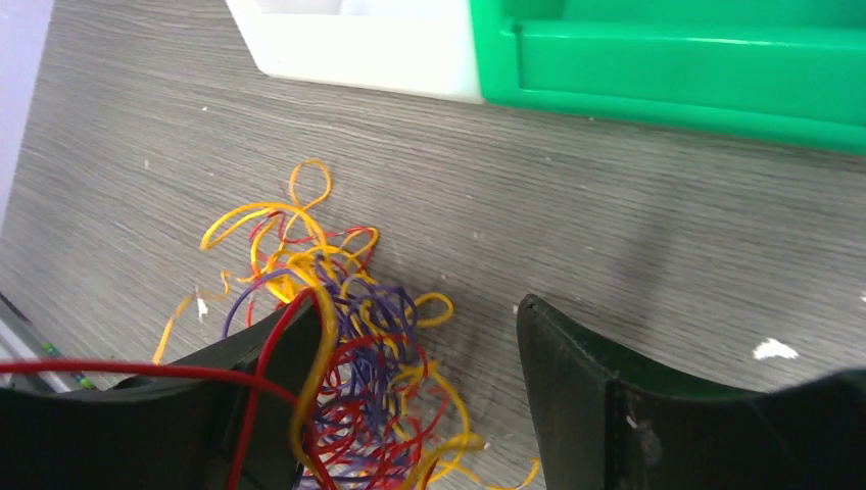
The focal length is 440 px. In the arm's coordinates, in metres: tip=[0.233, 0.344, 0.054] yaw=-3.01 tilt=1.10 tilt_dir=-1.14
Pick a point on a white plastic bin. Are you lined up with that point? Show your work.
White plastic bin: pixel (383, 45)
Going straight down, the gripper lands at: (469, 306)
Gap right in the picture ≈ -0.013 m
Gap up in the picture ≈ 0.097 m
Picture right, in the arm's axes = (cos(yaw), sin(yaw)) = (cos(-3.01), sin(-3.01)) = (-0.991, -0.131)
Picture up, in the arm's axes = (-sin(yaw), cos(yaw)) = (0.131, -0.991)
Move = gap right × picture right + gap up × picture up = -0.013 × (-0.991, -0.131) + 0.097 × (0.131, -0.991) = (0.026, -0.094) m
Target = tip + move = (0.233, 0.344) + (0.026, -0.094) = (0.259, 0.250) m
Distance to move = √(0.026² + (-0.094)²) = 0.098 m
Lined up (within 0.02 m)? 0.098 ≥ 0.02, so no
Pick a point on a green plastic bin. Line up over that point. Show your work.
Green plastic bin: pixel (737, 66)
Going straight down, the gripper lands at: (469, 306)
Gap right in the picture ≈ 0.094 m
Gap up in the picture ≈ 0.058 m
Picture right, in the arm's axes = (cos(yaw), sin(yaw)) = (cos(-3.01), sin(-3.01)) = (-0.991, -0.131)
Picture up, in the arm's axes = (-sin(yaw), cos(yaw)) = (0.131, -0.991)
Move = gap right × picture right + gap up × picture up = 0.094 × (-0.991, -0.131) + 0.058 × (0.131, -0.991) = (-0.086, -0.070) m
Target = tip + move = (0.233, 0.344) + (-0.086, -0.070) = (0.147, 0.274) m
Distance to move = √((-0.086)² + (-0.070)²) = 0.111 m
Lined up already (within 0.02 m)? 0.111 ≥ 0.02, so no
